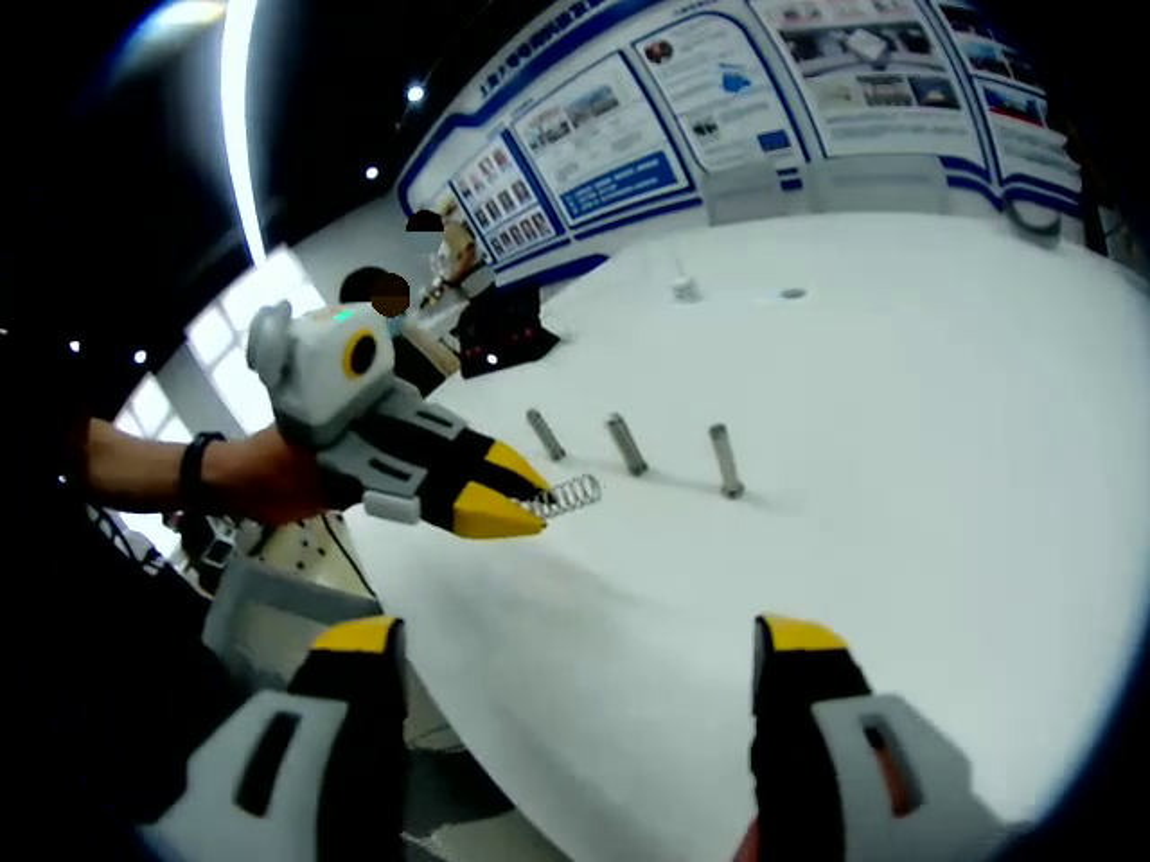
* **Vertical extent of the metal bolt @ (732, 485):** 55 mm
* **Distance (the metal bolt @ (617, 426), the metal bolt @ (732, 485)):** 95 mm
